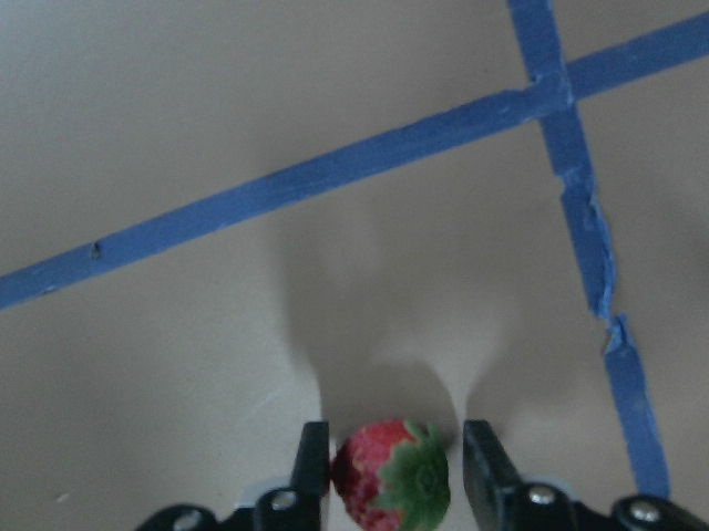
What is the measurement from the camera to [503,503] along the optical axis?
0.114m

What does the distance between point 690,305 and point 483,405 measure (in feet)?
0.209

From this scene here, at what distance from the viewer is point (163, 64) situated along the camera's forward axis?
0.145 meters

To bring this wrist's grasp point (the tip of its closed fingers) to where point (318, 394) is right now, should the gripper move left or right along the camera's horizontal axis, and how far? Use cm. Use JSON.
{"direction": "left", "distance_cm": 2.4}

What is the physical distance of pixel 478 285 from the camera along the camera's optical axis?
5.77 inches

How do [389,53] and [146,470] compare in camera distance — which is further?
[146,470]

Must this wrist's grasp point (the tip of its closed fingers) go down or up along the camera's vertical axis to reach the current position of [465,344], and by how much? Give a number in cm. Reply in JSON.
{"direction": "up", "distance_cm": 3.5}

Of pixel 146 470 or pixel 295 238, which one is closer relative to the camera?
pixel 295 238

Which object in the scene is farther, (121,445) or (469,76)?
(121,445)

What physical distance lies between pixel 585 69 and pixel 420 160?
48mm

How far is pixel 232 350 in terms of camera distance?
0.160m

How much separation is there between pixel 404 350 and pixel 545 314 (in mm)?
41

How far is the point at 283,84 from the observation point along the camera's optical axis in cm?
14.2

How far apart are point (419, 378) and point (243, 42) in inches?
4.27

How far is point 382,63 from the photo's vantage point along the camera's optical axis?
138 millimetres

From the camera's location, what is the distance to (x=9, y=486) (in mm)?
181

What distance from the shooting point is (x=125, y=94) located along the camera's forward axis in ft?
0.484

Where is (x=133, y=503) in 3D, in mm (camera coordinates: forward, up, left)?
(176, -81, 76)

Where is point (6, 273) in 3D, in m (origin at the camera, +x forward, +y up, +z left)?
(0.164, -0.002, 0.112)

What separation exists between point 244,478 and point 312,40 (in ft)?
0.447

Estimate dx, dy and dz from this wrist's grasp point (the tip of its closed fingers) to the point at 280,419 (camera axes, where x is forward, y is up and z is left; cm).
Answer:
(0.2, 1.0, 3.6)

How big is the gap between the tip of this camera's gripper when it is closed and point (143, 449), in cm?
8.4

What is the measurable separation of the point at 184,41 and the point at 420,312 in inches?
3.99

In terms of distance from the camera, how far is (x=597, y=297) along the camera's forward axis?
0.143 m

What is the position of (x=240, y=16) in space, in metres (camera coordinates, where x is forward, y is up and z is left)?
(0.139, 0.069, 0.031)
